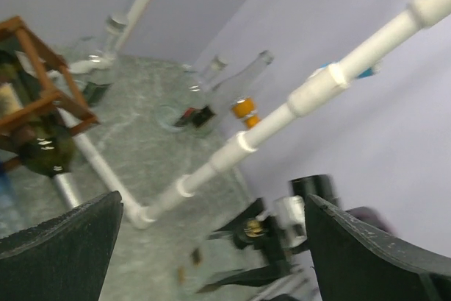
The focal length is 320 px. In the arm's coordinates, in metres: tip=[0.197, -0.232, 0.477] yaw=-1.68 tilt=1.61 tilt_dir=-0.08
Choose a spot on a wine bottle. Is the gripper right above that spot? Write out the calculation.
Wine bottle: at (41, 138)
Spot straight below the gripper: below the picture
Gap right in the picture ≈ -0.073 m
Gap up in the picture ≈ 0.212 m
Picture right, in the arm's axes = (cos(yaw), sin(yaw)) = (cos(-1.68), sin(-1.68)) = (-0.109, -0.994)
Picture up, in the arm's axes = (-sin(yaw), cos(yaw)) = (0.994, -0.109)
Move = gap right · picture right + gap up · picture up = -0.073 · (-0.109, -0.994) + 0.212 · (0.994, -0.109) = (0.219, 0.049) m
Goal = tip + move = (0.197, -0.232) + (0.219, 0.049) = (0.416, -0.183) m
Length of the move = √(0.219² + 0.049²) = 0.224 m
Lined up (within 0.02 m)? 0.224 ≥ 0.02, so no
